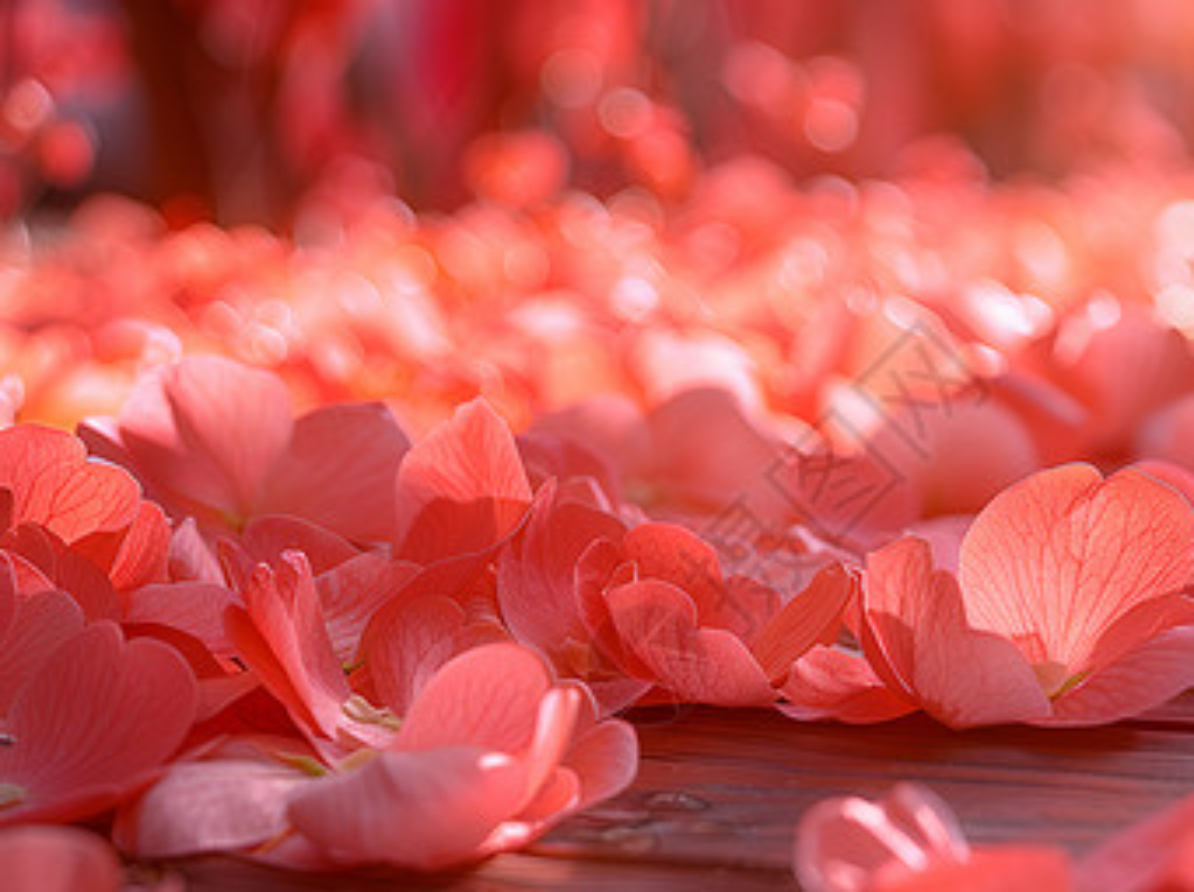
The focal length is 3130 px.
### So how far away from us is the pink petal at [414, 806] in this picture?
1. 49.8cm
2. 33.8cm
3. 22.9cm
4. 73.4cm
2

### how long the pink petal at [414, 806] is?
2.8cm

